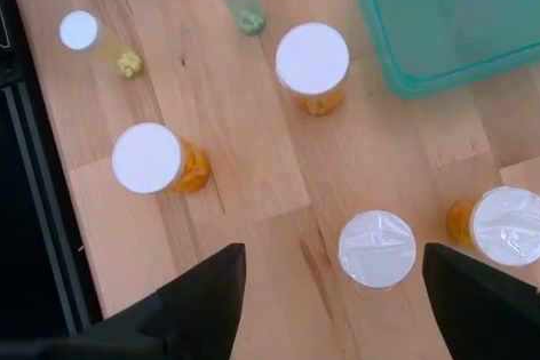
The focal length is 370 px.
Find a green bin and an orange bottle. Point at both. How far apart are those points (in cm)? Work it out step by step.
Green bin: at (481, 30), depth ≈ 27.8 cm
Orange bottle: at (503, 225), depth ≈ 20.4 cm
Offset in the image plane ≈ 14.5 cm
Depth offset = 27.8 - 20.4 = 7.4 cm
Total distance = √(offset in the image plane² + depth offset²) = √(14.5² + 7.4²) = 16.3 cm
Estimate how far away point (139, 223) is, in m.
0.293
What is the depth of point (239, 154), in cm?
28.8
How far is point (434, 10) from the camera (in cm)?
28.2
